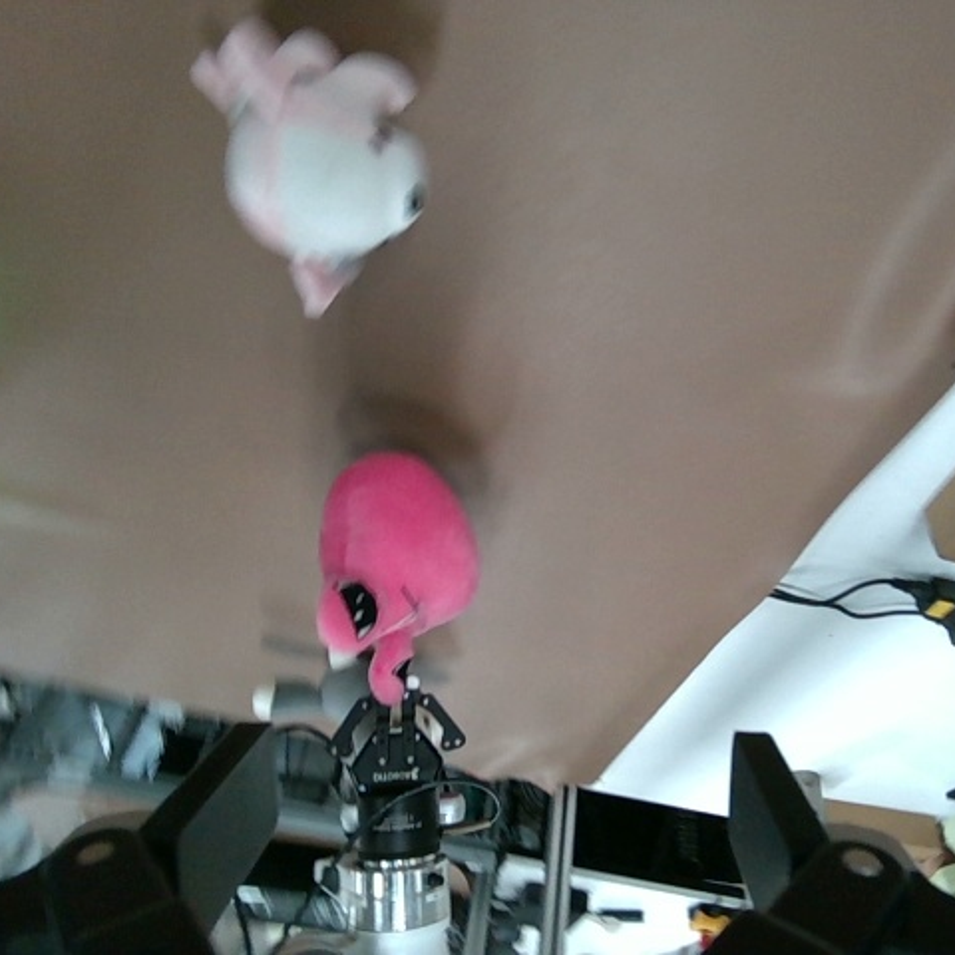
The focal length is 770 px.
my fingertips and the puppy plush: how far apart? The fingertips are 39.6 cm from the puppy plush.
